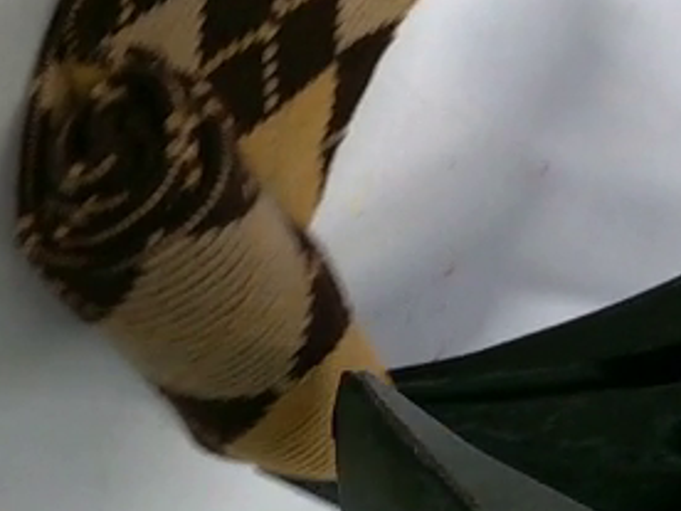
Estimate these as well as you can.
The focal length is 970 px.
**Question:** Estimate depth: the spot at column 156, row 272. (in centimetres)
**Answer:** 15.8 centimetres

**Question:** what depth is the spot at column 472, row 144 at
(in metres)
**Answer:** 0.256 metres

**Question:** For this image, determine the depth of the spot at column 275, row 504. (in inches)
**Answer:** 9.9 inches

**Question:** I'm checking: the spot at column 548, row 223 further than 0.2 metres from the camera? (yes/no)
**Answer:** Yes

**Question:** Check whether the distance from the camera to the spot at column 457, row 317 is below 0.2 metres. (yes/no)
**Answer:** No

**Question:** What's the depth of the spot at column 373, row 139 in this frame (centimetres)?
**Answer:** 23.0 centimetres

